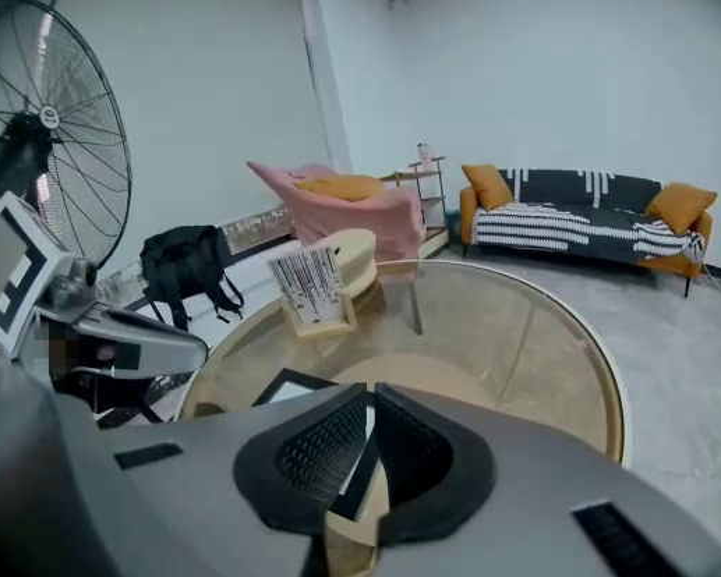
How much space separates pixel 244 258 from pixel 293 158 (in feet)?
2.420

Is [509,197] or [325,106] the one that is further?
[509,197]

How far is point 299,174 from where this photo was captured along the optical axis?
1.041m

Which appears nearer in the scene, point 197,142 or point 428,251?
point 197,142

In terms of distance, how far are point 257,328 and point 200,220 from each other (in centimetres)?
99.5

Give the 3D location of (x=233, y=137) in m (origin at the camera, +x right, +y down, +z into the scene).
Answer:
(-0.745, -0.869, 0.969)

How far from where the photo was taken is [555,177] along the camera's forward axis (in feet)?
3.862

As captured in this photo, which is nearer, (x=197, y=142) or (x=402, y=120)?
(x=197, y=142)

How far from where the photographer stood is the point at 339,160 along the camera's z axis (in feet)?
4.530

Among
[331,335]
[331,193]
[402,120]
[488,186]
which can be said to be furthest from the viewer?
[402,120]

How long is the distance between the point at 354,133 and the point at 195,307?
146.1cm

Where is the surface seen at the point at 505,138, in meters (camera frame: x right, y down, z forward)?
(1.207, -1.273, 1.320)

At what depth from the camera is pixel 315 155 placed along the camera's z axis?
4.444 ft

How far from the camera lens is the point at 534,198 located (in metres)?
1.338

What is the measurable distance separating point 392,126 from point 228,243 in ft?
5.209

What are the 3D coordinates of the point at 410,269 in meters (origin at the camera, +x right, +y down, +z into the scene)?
(0.117, -0.044, 0.480)

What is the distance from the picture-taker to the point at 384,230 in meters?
0.766

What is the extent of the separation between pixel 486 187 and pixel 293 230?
1382 millimetres

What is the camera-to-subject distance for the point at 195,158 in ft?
2.856

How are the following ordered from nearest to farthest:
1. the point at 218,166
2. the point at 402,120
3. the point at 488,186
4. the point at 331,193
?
the point at 331,193
the point at 218,166
the point at 488,186
the point at 402,120

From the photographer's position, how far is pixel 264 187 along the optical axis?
46.36 inches

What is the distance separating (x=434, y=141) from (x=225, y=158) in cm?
180.5

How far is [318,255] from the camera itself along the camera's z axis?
0.267 m
